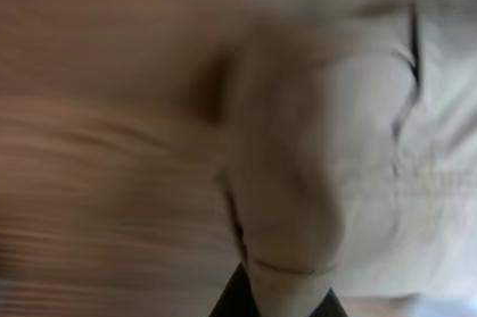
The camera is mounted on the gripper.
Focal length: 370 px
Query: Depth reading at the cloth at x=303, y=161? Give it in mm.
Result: 148
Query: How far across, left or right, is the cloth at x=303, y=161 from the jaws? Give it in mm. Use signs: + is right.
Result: 9
